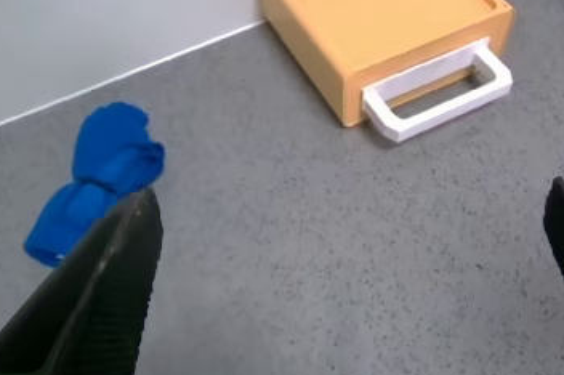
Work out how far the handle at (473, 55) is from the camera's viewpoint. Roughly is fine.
Roughly 0.53 m

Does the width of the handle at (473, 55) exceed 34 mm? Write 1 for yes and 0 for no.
1

